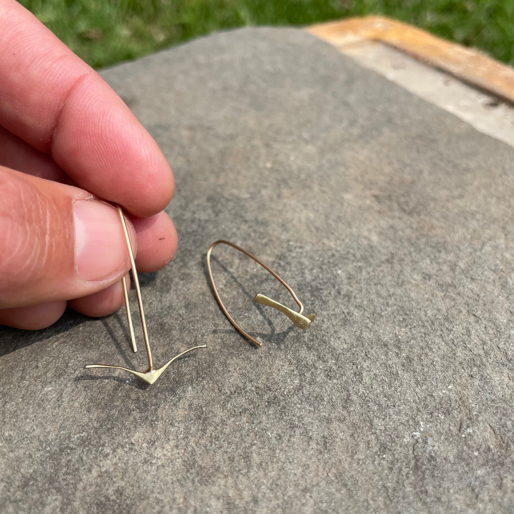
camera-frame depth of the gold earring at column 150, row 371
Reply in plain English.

It's roughly 13.4 cm from the lens.

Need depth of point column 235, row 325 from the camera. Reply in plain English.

I'd say 14.4 cm.

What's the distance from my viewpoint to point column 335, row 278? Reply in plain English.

Depth: 15.2 cm.

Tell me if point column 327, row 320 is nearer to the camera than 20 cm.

yes

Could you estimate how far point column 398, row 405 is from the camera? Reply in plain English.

I'd estimate 13.2 cm.

